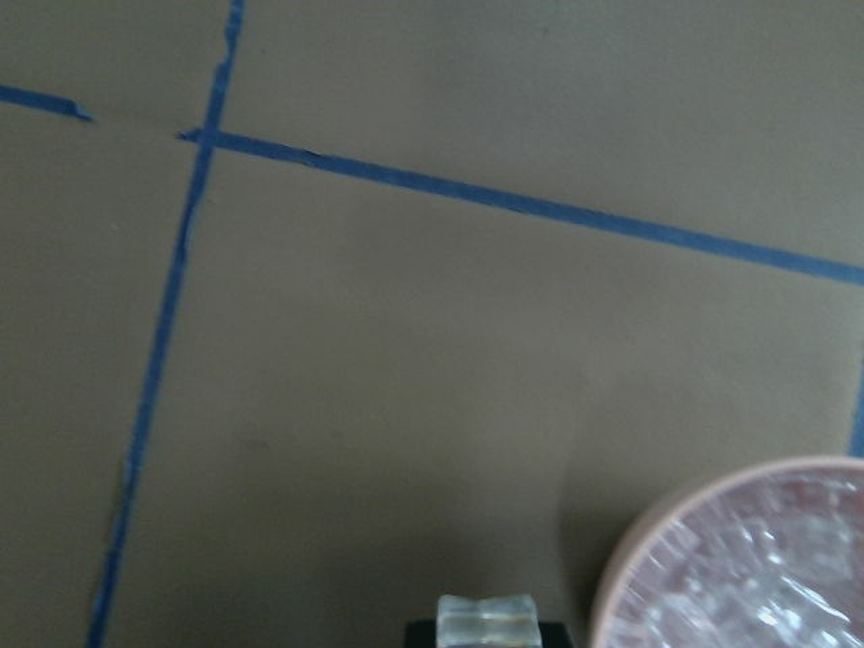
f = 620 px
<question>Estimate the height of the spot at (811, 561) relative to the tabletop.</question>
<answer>7.4 cm</answer>
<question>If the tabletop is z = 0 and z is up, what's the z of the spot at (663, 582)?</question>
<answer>5.4 cm</answer>
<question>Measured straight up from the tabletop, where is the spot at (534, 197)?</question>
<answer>0.0 cm</answer>
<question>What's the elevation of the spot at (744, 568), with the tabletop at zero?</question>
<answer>5.9 cm</answer>
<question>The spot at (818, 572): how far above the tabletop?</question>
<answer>7.5 cm</answer>
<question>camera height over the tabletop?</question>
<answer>36.7 cm</answer>
